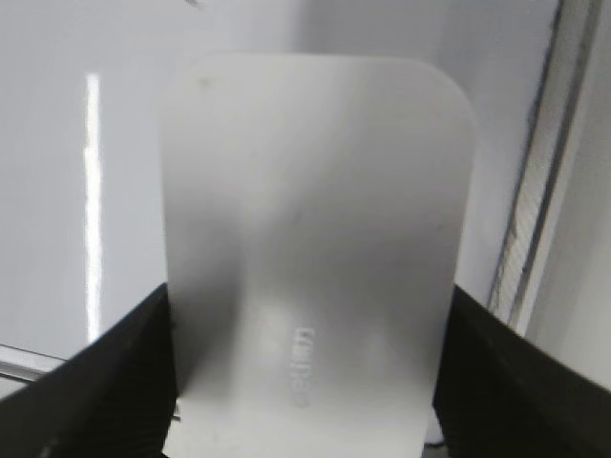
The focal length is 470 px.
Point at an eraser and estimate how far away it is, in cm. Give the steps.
Position in the image: (316, 239)
Edge pixels: (167, 256), (456, 256)
Size in pixels = 456 - 167 = 289 px
Real size ≈ 6.0 cm
Distance from the camera = focal length · real size / size in pixels = 470 · 6.0 / 289 = 9.8 cm
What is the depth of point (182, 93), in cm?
8.6
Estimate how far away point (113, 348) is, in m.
0.084
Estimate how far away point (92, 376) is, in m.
0.076
